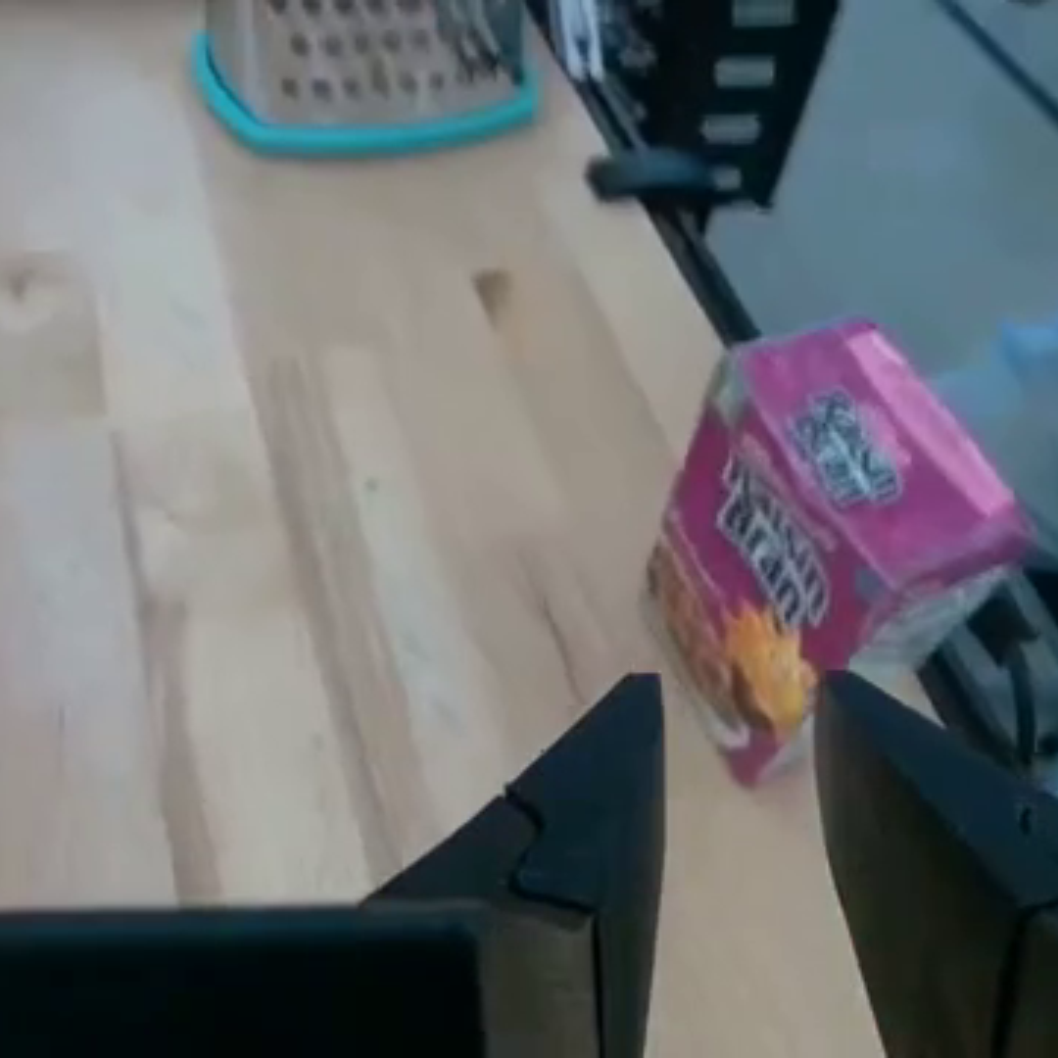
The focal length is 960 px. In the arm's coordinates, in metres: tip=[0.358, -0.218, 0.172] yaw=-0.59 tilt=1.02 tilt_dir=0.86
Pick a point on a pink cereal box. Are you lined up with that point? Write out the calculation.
Pink cereal box: at (827, 545)
Going straight down, the gripper lands at: (556, 1016)
Offset right in the image ≈ 0.039 m
Offset up in the image ≈ 0.071 m
Image right, in the arm's axes = (cos(yaw), sin(yaw)) = (cos(-0.59), sin(-0.59)) = (0.831, -0.556)
Image up, in the arm's axes = (-sin(yaw), cos(yaw)) = (0.556, 0.831)
Move = offset right × image right + offset up × image up = 0.039 × (0.831, -0.556) + 0.071 × (0.556, 0.831) = (0.072, 0.037) m
New position = tip + move = (0.358, -0.218) + (0.072, 0.037) = (0.430, -0.181) m
Length of the move = √(0.072² + 0.037²) = 0.081 m
Lined up (within 0.02 m)? 0.081 ≥ 0.02, so no
